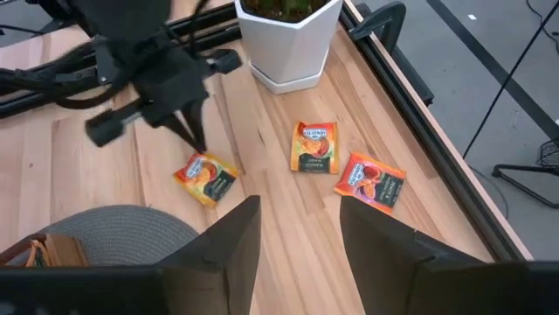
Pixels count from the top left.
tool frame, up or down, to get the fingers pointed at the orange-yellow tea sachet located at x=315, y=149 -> Down
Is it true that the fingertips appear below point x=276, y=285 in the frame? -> No
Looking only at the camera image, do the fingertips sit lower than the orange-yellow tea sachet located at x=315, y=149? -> Yes
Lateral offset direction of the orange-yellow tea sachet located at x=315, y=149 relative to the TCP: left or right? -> Right
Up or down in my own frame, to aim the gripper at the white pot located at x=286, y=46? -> Up
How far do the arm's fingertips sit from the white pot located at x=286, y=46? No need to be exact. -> Roughly 29 cm
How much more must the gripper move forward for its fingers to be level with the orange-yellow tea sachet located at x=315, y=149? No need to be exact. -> Roughly 28 cm
